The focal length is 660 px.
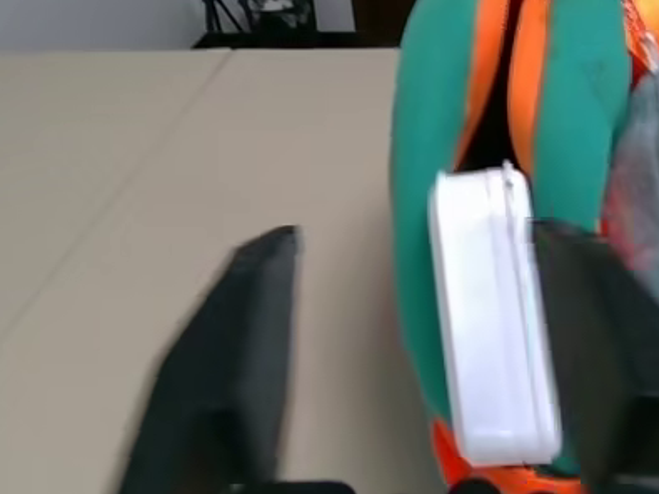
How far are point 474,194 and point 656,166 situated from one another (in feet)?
0.200

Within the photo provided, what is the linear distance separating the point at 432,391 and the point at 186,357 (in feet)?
0.537

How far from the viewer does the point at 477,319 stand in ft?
0.603

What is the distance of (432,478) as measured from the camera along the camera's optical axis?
0.349m

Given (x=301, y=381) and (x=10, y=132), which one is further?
(x=10, y=132)

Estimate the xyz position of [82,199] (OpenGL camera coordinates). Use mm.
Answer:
(-210, 41, -576)

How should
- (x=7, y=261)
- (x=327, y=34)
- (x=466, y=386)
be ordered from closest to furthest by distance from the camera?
(x=466, y=386)
(x=7, y=261)
(x=327, y=34)

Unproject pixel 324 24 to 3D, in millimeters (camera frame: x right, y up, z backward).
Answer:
(-15, 783, -2300)

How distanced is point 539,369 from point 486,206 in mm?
48

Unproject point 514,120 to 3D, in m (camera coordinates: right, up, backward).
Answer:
(0.059, 0.040, -0.206)

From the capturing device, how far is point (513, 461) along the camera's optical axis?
187mm

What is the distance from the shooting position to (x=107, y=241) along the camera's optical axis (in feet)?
1.732

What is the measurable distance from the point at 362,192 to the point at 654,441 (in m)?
0.470

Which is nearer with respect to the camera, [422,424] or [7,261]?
[422,424]

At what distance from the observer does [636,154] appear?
8.04 inches

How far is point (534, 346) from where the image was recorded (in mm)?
182

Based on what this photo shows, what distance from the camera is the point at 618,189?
0.688ft

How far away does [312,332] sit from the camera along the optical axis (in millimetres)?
433

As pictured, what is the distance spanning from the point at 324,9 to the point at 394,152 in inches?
85.92

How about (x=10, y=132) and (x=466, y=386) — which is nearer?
(x=466, y=386)

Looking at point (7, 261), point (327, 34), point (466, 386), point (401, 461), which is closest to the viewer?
point (466, 386)

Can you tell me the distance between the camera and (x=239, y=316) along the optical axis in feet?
0.300

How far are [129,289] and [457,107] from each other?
0.335 meters
